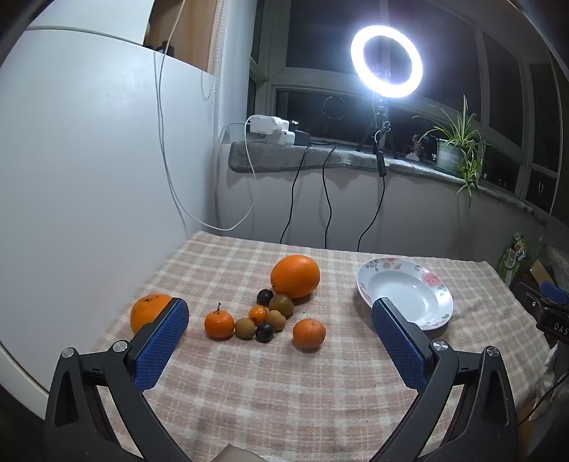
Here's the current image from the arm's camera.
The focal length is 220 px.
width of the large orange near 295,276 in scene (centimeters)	7.3
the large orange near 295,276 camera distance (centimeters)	30.3
